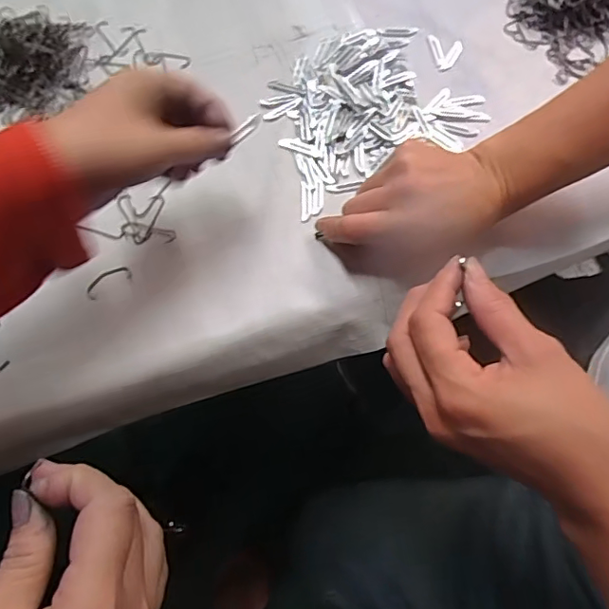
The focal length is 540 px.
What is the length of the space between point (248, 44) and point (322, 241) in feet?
0.660

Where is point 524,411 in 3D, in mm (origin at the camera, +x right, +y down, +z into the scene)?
(90, 44, 219)

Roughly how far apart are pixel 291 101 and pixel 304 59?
47 mm

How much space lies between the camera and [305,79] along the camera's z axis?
440mm

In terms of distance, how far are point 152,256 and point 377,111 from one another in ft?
0.677

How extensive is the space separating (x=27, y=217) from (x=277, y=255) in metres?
0.168

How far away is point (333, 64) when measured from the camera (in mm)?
443

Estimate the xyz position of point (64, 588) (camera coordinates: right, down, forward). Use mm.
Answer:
(-83, 99, 186)

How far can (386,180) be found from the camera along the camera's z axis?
0.342 metres

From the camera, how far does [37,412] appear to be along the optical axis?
13.36 inches

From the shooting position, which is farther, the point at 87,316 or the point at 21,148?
the point at 87,316

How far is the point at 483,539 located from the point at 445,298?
27.7cm

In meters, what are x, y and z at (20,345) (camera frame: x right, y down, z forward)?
(-0.190, 0.028, 0.359)

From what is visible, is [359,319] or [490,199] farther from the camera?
[359,319]

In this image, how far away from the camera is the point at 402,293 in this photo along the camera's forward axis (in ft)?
1.233

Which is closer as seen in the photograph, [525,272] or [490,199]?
[490,199]

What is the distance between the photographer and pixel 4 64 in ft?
1.373

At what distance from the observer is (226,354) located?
36.0cm

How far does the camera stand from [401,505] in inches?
20.57

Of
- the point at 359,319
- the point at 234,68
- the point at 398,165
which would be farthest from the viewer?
the point at 234,68

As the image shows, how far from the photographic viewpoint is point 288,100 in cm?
43.2

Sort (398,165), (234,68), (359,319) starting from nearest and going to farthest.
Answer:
1. (398,165)
2. (359,319)
3. (234,68)

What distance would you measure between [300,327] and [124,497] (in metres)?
0.183
